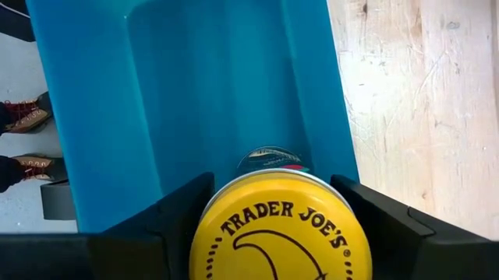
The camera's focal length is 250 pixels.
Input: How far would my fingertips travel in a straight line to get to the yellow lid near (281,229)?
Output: 4.7cm.
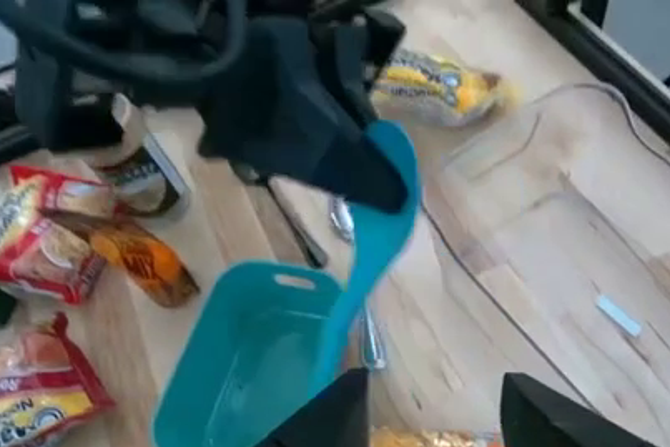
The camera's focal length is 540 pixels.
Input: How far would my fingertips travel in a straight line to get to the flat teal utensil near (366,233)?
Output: 11.4cm.
